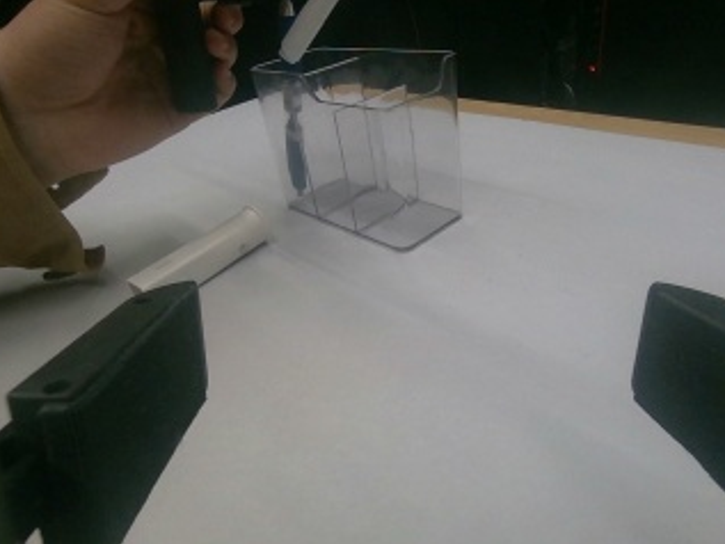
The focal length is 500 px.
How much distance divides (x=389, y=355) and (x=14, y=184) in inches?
8.48

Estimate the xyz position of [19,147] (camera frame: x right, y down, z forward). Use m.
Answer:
(-0.179, -0.065, 0.259)

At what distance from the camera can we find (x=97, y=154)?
0.935ft

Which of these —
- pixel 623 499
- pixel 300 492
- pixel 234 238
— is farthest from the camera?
pixel 234 238

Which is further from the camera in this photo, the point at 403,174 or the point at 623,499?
the point at 403,174

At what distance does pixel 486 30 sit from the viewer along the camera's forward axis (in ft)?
4.982

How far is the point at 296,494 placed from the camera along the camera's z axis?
0.174 m

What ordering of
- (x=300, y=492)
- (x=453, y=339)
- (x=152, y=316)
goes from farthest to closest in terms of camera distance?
(x=453, y=339)
(x=300, y=492)
(x=152, y=316)

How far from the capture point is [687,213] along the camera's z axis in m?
0.287

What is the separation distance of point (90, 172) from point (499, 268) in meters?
0.262

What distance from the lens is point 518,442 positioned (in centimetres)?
17.7

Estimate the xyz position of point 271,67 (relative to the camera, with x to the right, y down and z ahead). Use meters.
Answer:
(-0.061, -0.136, 0.329)

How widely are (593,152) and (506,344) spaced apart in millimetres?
232

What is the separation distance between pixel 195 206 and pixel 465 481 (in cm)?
32.1

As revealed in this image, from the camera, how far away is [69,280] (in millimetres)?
335

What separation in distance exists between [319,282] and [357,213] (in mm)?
54

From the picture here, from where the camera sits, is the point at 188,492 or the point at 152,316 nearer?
the point at 152,316

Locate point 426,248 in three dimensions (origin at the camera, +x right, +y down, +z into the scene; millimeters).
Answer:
(39, -14, 299)

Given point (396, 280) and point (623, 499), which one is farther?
point (396, 280)

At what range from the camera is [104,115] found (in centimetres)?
27.6

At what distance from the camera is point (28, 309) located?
0.308 metres

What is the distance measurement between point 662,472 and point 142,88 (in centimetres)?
30.5

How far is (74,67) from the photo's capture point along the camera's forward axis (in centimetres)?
24.4
